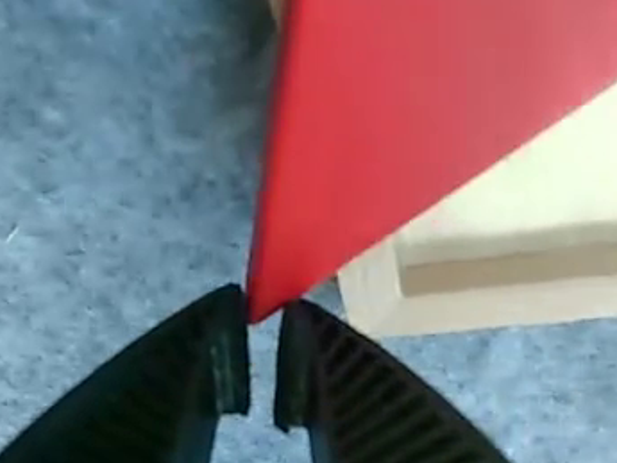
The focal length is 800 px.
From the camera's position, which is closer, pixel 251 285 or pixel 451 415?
pixel 451 415

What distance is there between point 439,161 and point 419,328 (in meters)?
0.04

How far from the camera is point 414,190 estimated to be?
121 millimetres

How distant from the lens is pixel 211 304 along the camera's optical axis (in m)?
0.12

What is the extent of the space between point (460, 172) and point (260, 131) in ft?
0.11

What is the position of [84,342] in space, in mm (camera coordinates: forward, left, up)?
(162, 44, -22)

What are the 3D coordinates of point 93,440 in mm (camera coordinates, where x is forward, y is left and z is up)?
(93, 24, -23)

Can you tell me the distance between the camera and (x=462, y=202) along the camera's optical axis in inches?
5.23

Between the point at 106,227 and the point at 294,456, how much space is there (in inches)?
2.71

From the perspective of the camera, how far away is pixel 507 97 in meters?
0.12

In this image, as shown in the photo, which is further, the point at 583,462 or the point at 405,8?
the point at 583,462

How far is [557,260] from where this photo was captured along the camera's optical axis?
0.14 metres

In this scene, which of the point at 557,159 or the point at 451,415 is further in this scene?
the point at 557,159

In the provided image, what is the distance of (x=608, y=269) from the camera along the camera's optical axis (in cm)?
13.5

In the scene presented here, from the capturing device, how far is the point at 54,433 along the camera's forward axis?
92 millimetres

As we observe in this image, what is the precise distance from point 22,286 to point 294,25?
0.262ft

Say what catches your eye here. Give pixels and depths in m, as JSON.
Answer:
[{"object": "red triangle", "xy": [439, 0], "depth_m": 0.107}]

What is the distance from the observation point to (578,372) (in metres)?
0.16
